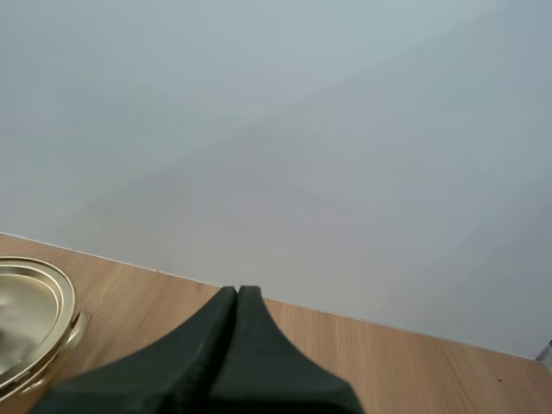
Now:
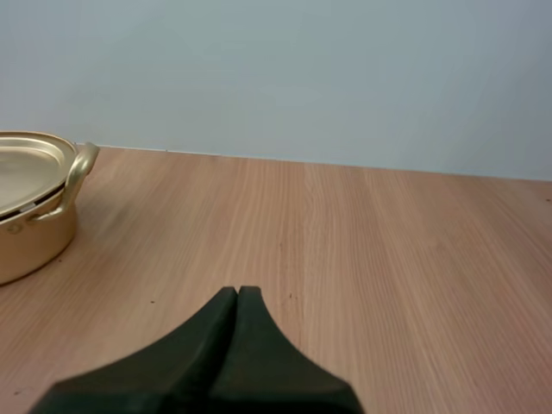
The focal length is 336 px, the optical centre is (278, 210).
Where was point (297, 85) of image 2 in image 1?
[284, 242]
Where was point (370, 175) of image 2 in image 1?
[340, 326]
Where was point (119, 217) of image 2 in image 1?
[100, 358]
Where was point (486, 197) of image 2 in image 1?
[443, 367]
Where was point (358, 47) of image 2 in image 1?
[341, 223]
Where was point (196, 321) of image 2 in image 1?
on the gripper
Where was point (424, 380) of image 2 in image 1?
out of view
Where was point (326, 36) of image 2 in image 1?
[314, 211]
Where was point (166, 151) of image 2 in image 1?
[158, 270]
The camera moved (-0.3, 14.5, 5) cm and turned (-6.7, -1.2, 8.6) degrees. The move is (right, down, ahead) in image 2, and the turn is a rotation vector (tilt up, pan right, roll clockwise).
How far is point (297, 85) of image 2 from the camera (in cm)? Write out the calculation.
Same point in image 1: (284, 242)
Lens distortion: small
With the camera's turn undone = (284, 242) rotated by (6.7, 1.2, -8.6) degrees = (293, 201)
Disparity in y = 201 - 85 = 116 px
Pixels from centre = 201 - 210 = -9 px
Depth = (focal length * move down - pixels from centre * move ahead) / disparity = (336 * 14.5 - (-9) * 5) / 116 = (4872 - (-45)) / 116 = 4917 / 116 = 42.4 cm
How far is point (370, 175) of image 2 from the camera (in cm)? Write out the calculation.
Same point in image 1: (340, 326)
Lens distortion: small
With the camera's turn undone = (340, 326) rotated by (6.7, 1.2, -8.6) degrees = (359, 273)
Disparity in y = 273 - 175 = 98 px
Pixels from centre = 273 - 210 = 63 px
Depth = (focal length * move down - pixels from centre * move ahead) / disparity = (336 * 14.5 - 63 * 5) / 98 = (4872 - 315) / 98 = 4557 / 98 = 46.5 cm
